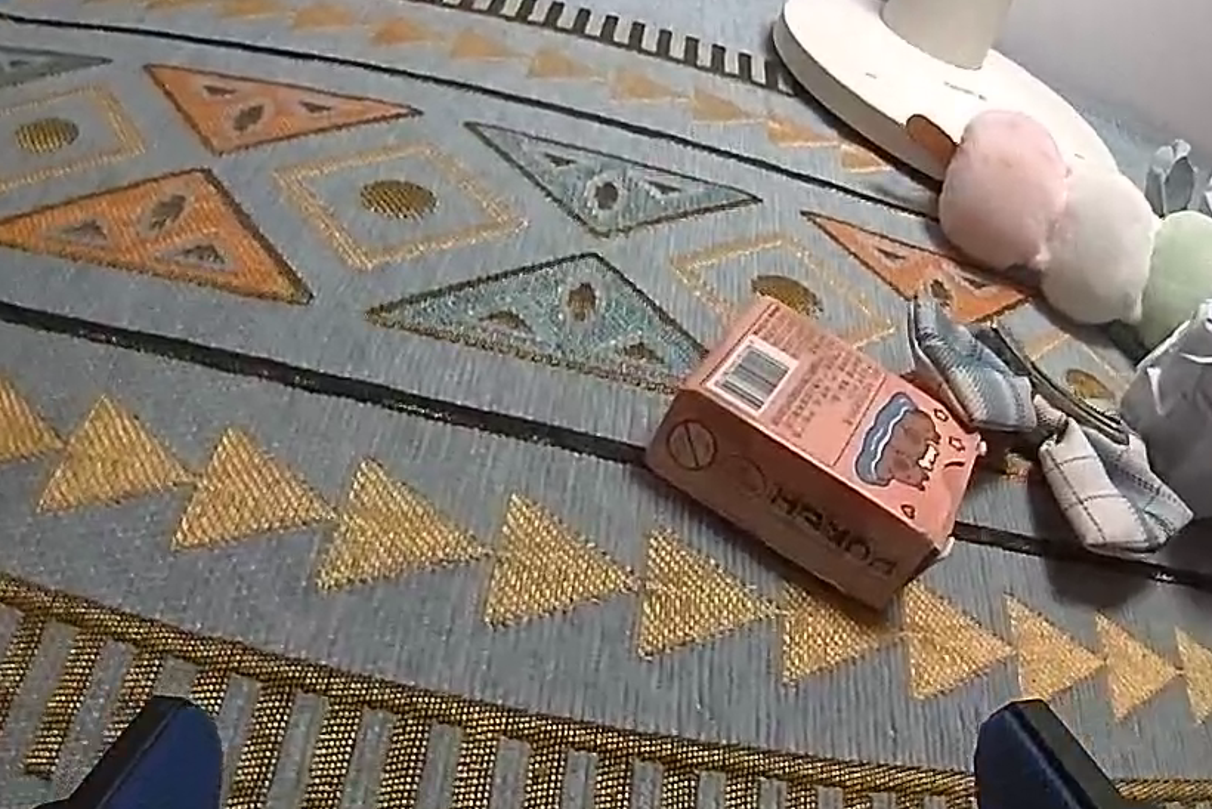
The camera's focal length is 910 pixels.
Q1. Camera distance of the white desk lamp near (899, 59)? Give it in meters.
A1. 0.324 meters

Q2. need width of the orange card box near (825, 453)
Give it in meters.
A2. 0.056 meters

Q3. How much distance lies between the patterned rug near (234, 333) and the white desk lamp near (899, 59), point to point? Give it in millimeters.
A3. 279 millimeters

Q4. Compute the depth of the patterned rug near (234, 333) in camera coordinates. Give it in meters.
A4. 0.171 meters

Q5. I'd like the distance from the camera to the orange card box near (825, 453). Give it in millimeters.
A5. 160 millimeters

